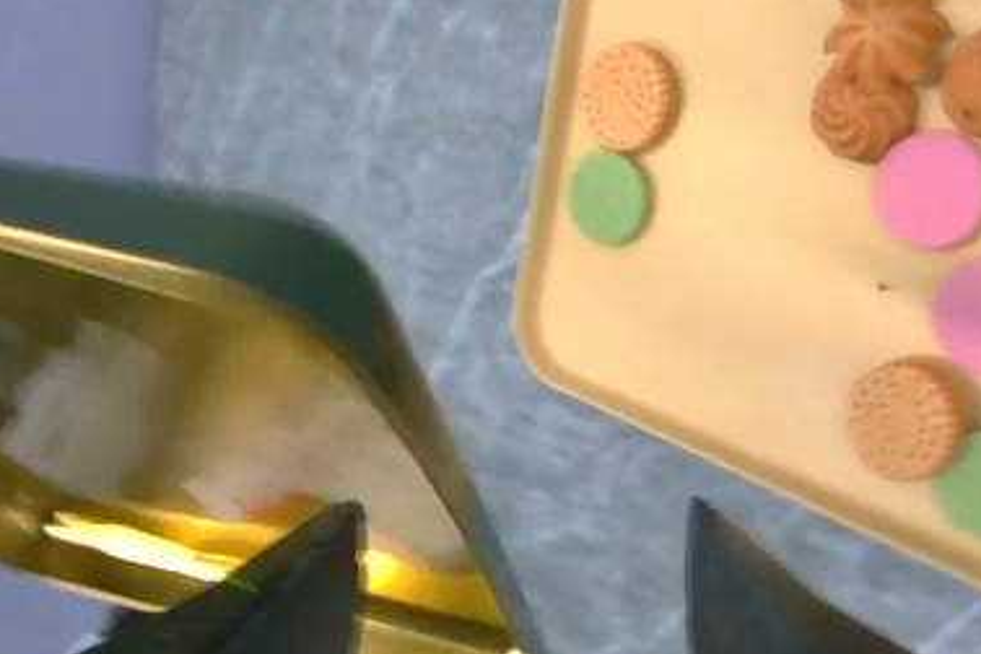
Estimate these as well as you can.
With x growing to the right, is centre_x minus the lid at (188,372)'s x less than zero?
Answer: No.
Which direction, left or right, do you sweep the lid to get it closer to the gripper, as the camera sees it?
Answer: Right.
